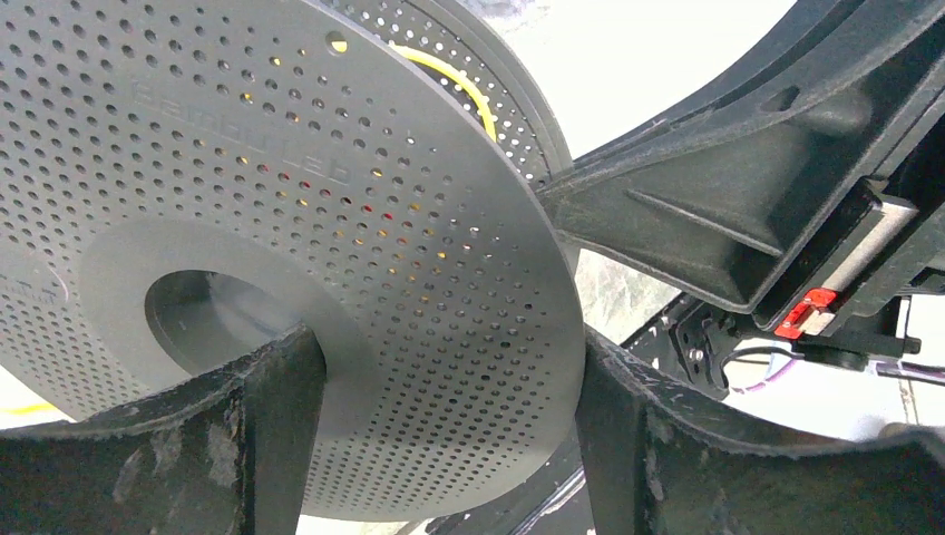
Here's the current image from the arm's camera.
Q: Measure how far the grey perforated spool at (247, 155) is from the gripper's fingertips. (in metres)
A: The gap is 0.078 metres.
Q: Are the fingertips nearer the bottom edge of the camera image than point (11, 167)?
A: Yes.
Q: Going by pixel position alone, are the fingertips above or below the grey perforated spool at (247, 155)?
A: The fingertips appear below the grey perforated spool at (247, 155) in the picture.
